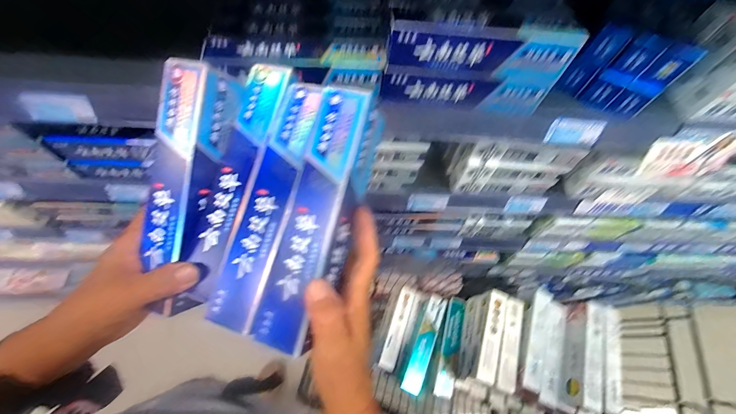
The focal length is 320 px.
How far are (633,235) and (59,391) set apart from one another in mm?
1177

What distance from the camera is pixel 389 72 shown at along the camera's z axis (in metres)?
0.40

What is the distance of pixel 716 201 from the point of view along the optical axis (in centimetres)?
71.8

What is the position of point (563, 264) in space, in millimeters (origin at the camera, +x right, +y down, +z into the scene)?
(669, 197, 1101)

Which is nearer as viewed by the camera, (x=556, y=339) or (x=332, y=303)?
(x=332, y=303)

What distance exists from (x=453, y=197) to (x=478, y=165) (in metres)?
0.10

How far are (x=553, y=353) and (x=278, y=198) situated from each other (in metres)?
0.77

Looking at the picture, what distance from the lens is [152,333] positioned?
1216 millimetres

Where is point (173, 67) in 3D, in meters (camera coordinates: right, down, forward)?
(-0.162, -0.116, 0.267)

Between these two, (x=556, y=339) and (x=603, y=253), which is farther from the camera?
(x=603, y=253)

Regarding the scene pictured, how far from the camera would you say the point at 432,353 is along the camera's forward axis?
81.8cm

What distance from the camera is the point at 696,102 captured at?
47.8 cm

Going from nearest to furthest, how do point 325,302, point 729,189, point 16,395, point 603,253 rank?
point 325,302
point 16,395
point 729,189
point 603,253

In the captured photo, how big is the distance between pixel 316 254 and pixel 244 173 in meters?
0.10

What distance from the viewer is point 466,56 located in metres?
0.38

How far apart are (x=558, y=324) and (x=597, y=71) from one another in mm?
583

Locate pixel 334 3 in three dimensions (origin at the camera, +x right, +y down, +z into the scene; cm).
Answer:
(-4.8, -28.8, 45.5)

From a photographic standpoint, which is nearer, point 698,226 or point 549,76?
point 549,76

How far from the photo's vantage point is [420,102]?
0.45 meters

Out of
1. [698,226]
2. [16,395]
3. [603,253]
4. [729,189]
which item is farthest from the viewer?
[603,253]

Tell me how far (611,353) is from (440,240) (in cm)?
44.4

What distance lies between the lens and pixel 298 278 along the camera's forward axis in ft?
0.84

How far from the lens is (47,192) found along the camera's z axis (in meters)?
0.63
